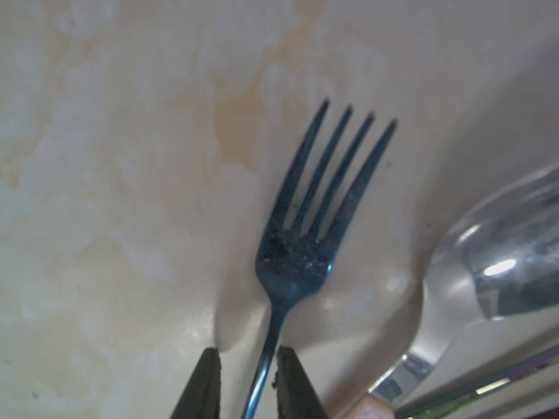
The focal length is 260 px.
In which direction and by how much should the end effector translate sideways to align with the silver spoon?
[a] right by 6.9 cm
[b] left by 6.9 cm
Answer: a
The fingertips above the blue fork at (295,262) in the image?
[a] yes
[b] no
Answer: b
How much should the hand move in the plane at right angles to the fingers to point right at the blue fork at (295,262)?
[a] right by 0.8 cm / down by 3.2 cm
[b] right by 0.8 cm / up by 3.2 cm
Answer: b
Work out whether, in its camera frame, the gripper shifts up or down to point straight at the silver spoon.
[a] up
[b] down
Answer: a
